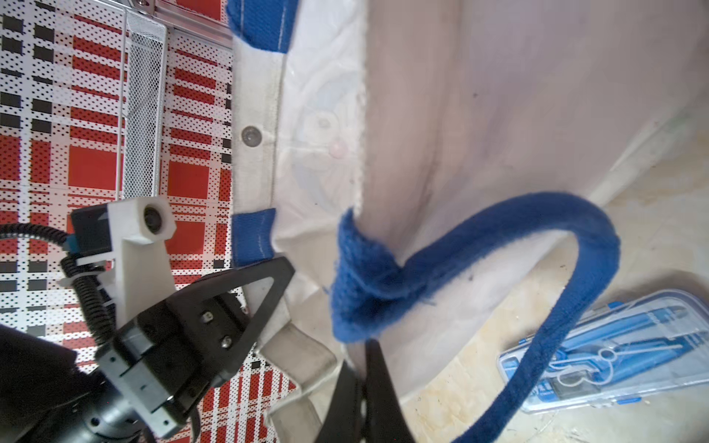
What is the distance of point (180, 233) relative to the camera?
0.53 metres

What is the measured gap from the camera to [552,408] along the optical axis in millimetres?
224

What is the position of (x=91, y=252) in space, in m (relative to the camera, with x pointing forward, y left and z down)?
(0.163, 0.173, 0.020)

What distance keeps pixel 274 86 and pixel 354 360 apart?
0.523ft

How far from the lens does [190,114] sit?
50.8cm

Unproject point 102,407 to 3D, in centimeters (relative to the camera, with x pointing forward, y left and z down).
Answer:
(15.6, 15.9, 11.0)

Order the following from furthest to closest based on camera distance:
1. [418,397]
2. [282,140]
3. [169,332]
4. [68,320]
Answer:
[68,320], [418,397], [282,140], [169,332]

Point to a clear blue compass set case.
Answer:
(614, 353)

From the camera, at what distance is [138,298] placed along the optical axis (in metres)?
0.16

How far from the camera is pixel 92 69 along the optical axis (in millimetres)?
429

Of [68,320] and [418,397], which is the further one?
[68,320]

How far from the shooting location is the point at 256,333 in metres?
0.18

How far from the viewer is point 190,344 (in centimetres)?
15.4

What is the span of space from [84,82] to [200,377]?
553mm

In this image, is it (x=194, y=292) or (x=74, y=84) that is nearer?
(x=194, y=292)

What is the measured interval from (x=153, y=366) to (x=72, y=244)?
3.92 inches

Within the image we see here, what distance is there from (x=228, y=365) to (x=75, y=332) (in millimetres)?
545

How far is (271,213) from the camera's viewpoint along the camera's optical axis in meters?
0.19
